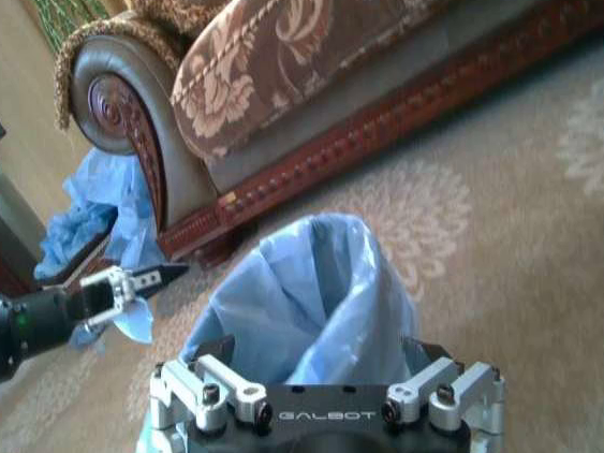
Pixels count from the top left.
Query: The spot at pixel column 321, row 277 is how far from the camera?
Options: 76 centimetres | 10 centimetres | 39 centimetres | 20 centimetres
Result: 39 centimetres
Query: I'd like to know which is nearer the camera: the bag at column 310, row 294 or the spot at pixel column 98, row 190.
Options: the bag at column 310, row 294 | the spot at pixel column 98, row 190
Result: the bag at column 310, row 294
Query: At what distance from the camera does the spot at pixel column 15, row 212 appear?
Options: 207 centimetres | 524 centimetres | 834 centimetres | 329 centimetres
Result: 207 centimetres
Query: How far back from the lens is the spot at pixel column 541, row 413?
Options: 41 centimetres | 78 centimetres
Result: 41 centimetres
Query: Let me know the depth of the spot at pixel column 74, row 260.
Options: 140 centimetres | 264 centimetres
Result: 140 centimetres
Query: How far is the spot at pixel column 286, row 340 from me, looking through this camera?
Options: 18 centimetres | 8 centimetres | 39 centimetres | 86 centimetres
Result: 39 centimetres
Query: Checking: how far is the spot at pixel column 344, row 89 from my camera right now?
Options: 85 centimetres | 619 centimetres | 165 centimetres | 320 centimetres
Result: 85 centimetres
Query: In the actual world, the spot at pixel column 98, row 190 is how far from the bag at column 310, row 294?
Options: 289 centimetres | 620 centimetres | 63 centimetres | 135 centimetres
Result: 135 centimetres
